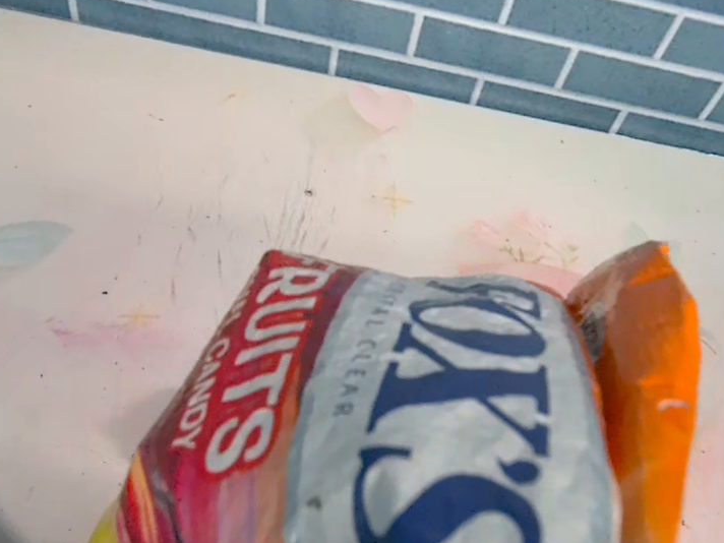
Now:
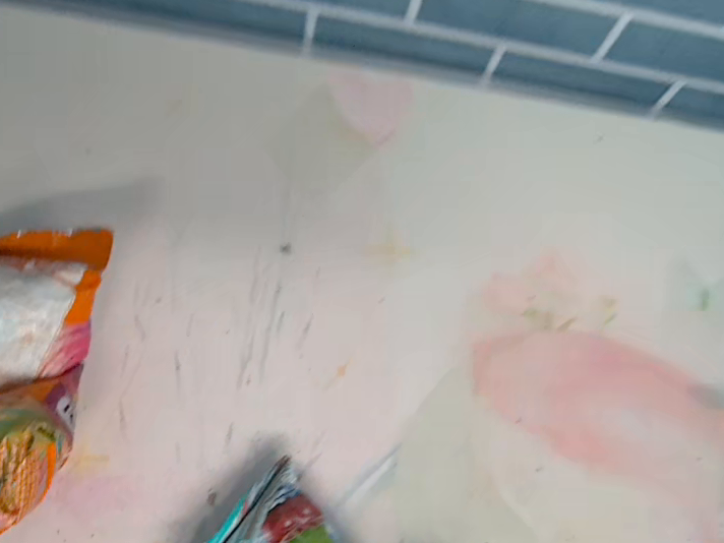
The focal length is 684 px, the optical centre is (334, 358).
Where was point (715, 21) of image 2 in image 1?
[644, 53]
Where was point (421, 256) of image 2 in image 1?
[417, 204]
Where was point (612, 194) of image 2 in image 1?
[573, 177]
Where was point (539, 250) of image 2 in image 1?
[513, 209]
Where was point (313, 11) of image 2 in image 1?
[336, 47]
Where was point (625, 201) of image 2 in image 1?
[584, 183]
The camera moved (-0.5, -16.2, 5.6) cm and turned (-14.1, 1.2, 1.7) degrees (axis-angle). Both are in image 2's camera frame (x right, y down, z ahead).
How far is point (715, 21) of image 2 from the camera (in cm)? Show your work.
In image 1: (644, 53)
Lens distortion: small, but non-square pixels can throw off triangulation
Depth ≈ 39.9 cm
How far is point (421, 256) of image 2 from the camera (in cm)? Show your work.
In image 1: (417, 204)
Lens distortion: small, but non-square pixels can throw off triangulation
Depth ≈ 38.4 cm
